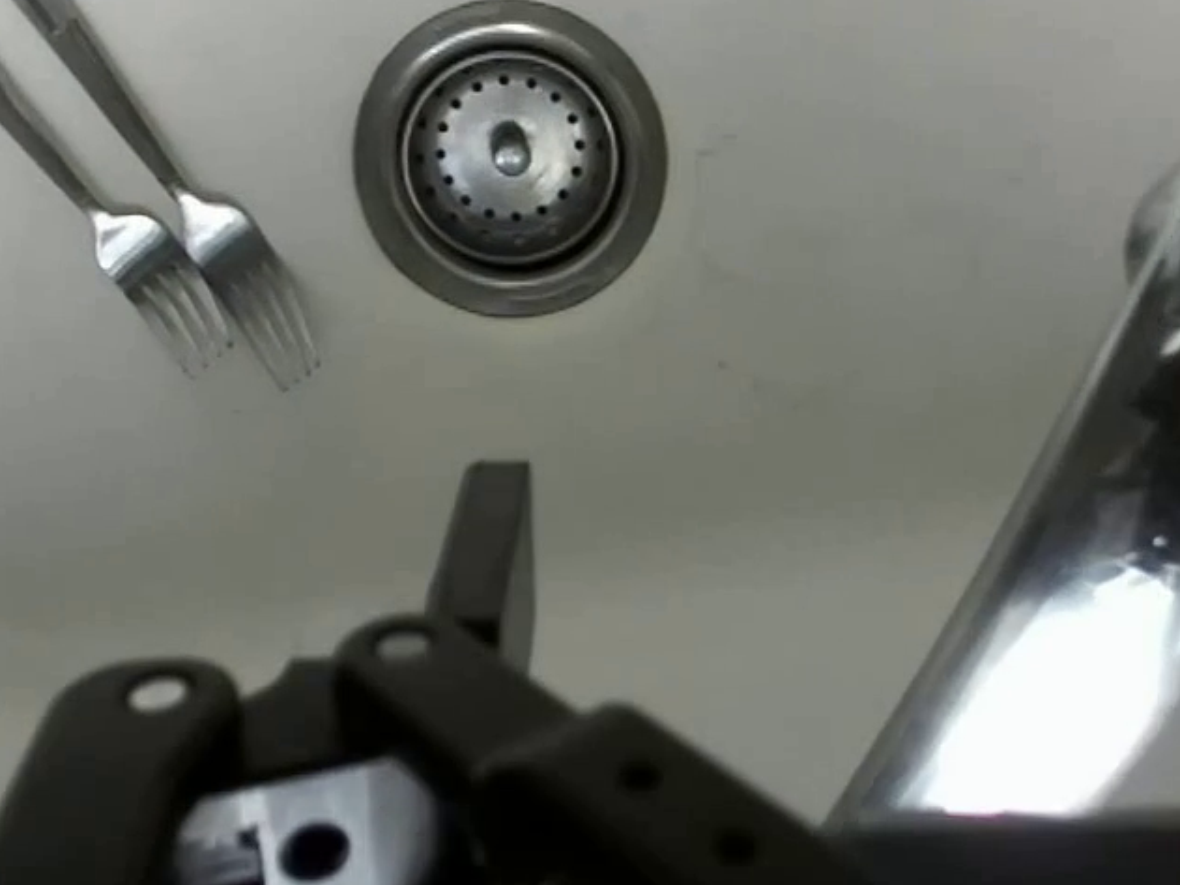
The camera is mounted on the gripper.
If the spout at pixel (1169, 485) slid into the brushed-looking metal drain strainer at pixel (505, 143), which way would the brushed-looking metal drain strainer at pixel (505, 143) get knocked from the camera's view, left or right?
Left.
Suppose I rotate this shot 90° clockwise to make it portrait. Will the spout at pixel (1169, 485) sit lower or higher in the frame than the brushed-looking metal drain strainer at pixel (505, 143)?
Lower.
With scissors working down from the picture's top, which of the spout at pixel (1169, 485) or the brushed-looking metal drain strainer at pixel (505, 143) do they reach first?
The brushed-looking metal drain strainer.
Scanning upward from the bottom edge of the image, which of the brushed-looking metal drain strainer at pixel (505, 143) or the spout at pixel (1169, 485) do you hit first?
The spout.
